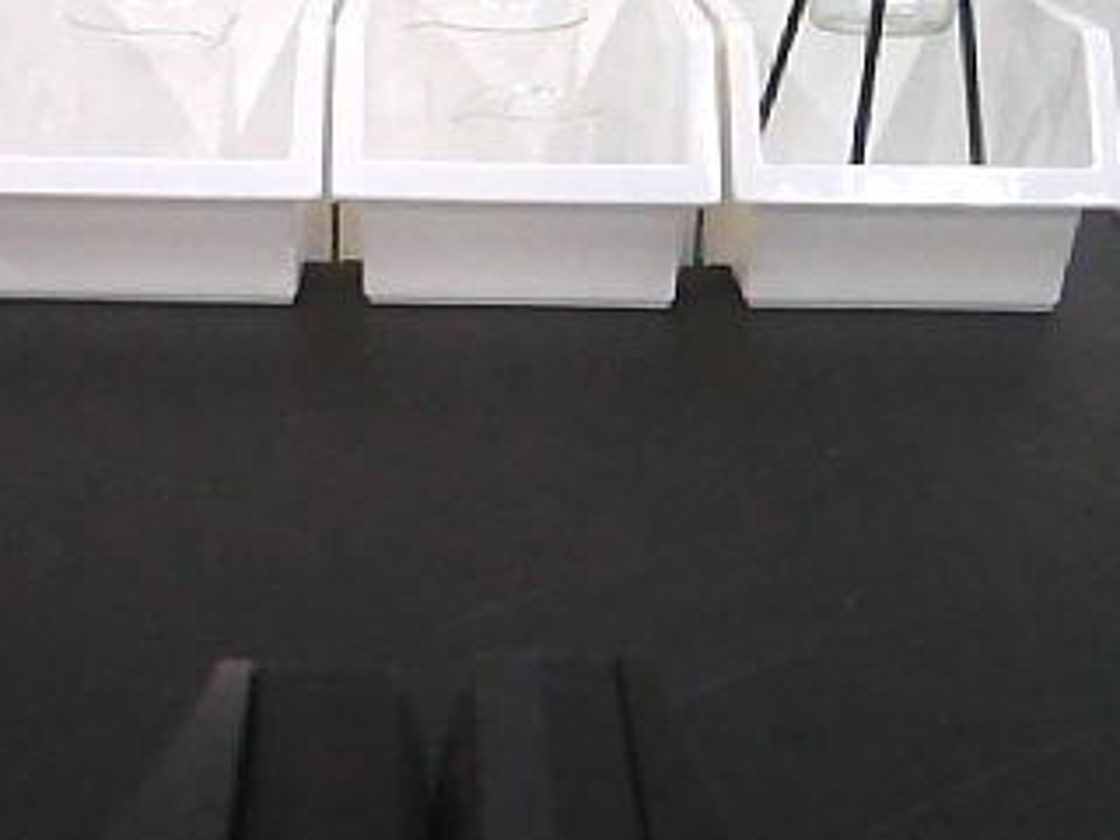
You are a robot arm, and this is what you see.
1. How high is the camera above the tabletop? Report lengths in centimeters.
About 25.5 centimeters.
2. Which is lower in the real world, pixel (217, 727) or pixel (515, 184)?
Pixel (515, 184).
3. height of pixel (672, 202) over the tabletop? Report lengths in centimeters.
About 5.3 centimeters.
